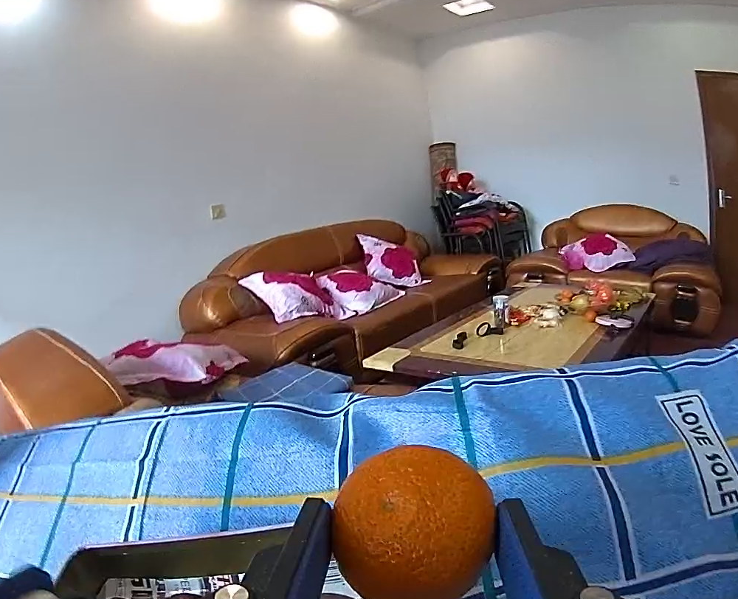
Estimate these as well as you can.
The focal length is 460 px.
Query: What's the distance from my viewpoint to the point at <643, 337>?
(A) 0.77m
(B) 3.68m
(C) 1.69m
(D) 8.05m
Result: (C)
Query: quick check: the point at <146, 479> or the point at <724, 285> closer to cam?
(A) the point at <146, 479>
(B) the point at <724, 285>
Result: (A)
Query: Distance between the point at <412, 275> and the point at <351, 524> please
(A) 2.98m
(B) 1.61m
Result: (A)
Query: Quick one: the point at <707, 334> or the point at <351, 524>, which is farther out from the camera?
(A) the point at <707, 334>
(B) the point at <351, 524>
Result: (A)
Query: Is the point at <412, 275> or the point at <422, 482> the nearer one?
(A) the point at <422, 482>
(B) the point at <412, 275>
Result: (A)
Query: What's the straight distance from the point at <643, 337> over to the point at <707, 334>?
(A) 1.12m
(B) 0.61m
Result: (A)
